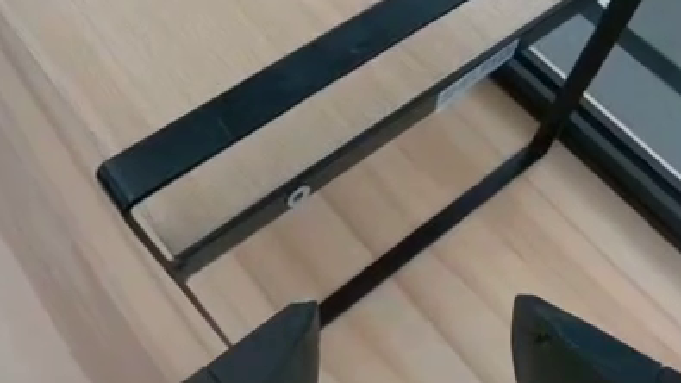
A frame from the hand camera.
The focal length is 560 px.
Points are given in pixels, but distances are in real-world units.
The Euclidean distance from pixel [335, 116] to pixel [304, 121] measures 0.8 centimetres.
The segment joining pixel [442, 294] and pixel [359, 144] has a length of 15.4 centimetres.
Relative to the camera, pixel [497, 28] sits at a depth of 16.6 centimetres.
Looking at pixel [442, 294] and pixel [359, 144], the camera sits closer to pixel [359, 144].
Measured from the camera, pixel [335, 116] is 15.0 centimetres away.
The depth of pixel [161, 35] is 16.3 centimetres.
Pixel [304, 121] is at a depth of 14.9 centimetres.
